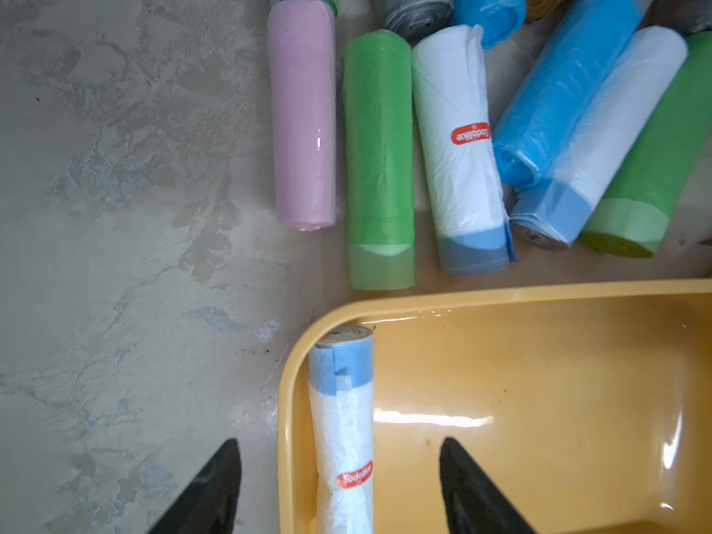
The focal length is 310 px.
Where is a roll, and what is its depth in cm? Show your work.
Location: (342, 414)
Endpoints: (316, 444), (373, 443)
Span in pixels = √((373 − 316)² + (444 − 443)²) = 57 px
Actual span ≈ 3.9 cm
Depth = focal length × actual span ÷ span in pixels = 310 × 3.9 ÷ 57 = 21.2 cm
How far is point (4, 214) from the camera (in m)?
0.217
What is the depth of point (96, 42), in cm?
21.3
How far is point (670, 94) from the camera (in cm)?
22.0
